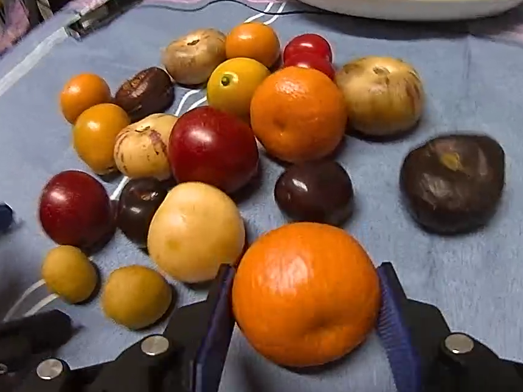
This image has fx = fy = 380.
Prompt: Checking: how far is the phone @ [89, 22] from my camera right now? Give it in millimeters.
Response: 368

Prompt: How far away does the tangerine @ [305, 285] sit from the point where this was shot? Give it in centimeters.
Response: 9.5

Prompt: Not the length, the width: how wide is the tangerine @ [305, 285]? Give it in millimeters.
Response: 42

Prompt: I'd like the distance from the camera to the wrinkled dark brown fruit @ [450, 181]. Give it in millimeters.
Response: 135

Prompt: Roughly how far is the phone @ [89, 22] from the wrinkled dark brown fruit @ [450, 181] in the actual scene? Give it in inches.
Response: 17.3

